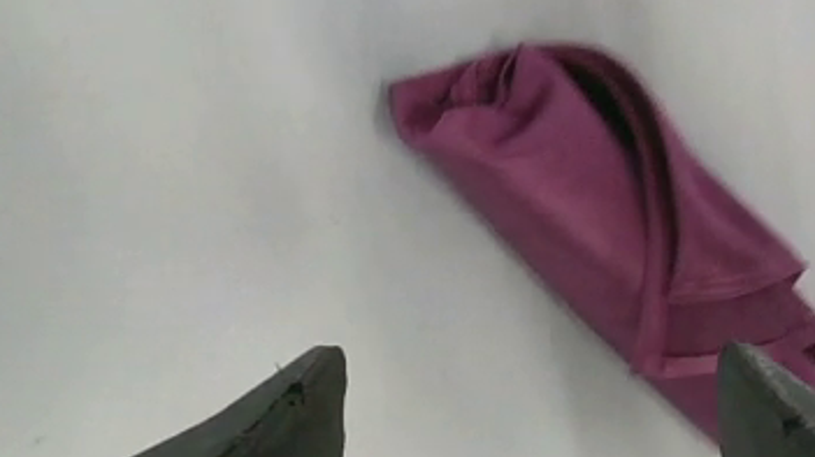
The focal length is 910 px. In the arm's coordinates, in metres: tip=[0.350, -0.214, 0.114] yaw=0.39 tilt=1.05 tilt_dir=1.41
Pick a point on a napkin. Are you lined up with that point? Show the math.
Napkin: pixel (602, 216)
Spot straight below the gripper: (242, 306)
Error right in the picture: about 0.100 m
Error up in the picture: about 0.022 m
Picture right, in the arm's axes = (cos(yaw), sin(yaw)) = (cos(0.39), sin(0.39)) = (0.925, 0.380)
Picture up, in the arm's axes = (-sin(yaw), cos(yaw)) = (-0.380, 0.925)
Move = error right * picture right + error up * picture up = 0.100 * (0.925, 0.380) + 0.022 * (-0.380, 0.925) = (0.084, 0.058) m
New position = tip + move = (0.350, -0.214) + (0.084, 0.058) = (0.434, -0.156) m
Distance to move = sqrt(0.084^2 + 0.058^2) = 0.102 m
Lined up (within 0.02 m)? 0.102 >= 0.02, so no
